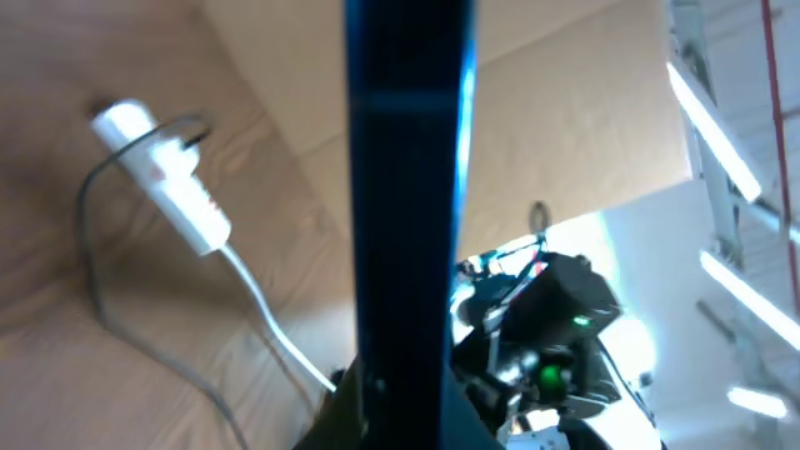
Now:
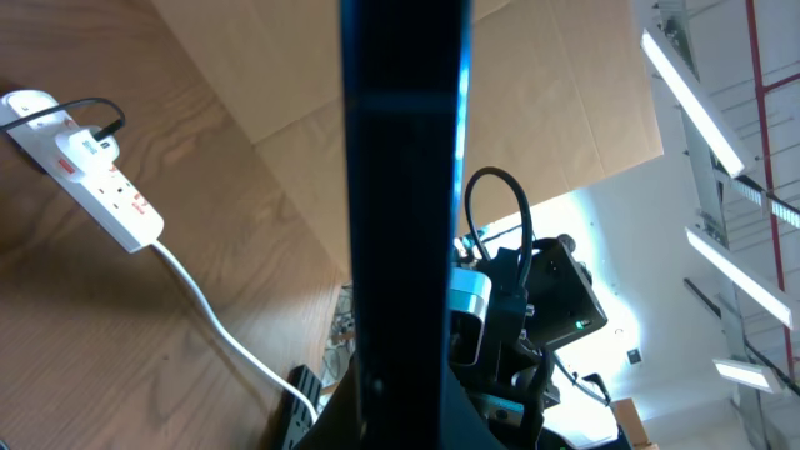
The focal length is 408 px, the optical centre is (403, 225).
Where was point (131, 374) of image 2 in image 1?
[204, 368]
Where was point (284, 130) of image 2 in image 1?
[327, 144]
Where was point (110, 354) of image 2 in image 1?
[187, 349]
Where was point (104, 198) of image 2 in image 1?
[182, 203]
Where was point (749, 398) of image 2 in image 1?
[765, 428]
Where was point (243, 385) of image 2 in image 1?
[293, 386]
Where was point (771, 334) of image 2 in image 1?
[788, 362]
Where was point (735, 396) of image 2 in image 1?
[751, 426]
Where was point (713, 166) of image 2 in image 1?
[729, 191]
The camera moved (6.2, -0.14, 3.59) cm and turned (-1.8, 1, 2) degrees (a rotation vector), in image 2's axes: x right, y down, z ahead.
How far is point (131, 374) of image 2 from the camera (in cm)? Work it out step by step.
In image 1: (204, 368)
Lens distortion: small
With the camera's turn undone = (204, 368) rotated by (1.8, -1, -2) degrees = (202, 362)
Parallax in x = 202 - 131 = 71 px
Pixels from centre = 202 - 403 = -201 px
Depth = (focal length × move right - pixels from centre × move ahead) / parallax = (408 × 6.2 - (-201) × 3.59) / 71 = (2529.6 - (-721.59)) / 71 = 3251.19 / 71 = 45.8 cm
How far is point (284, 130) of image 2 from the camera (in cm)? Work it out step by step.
In image 1: (327, 144)
Lens distortion: small
With the camera's turn undone = (327, 144) rotated by (1.8, -1, -2) degrees = (316, 133)
Parallax in x = 316 - 284 = 32 px
Pixels from centre = 316 - 403 = -87 px
Depth = (focal length × move right - pixels from centre × move ahead) / parallax = (408 × 6.2 - (-87) × 3.59) / 32 = (2529.6 - (-312.33)) / 32 = 2841.93 / 32 = 88.8 cm
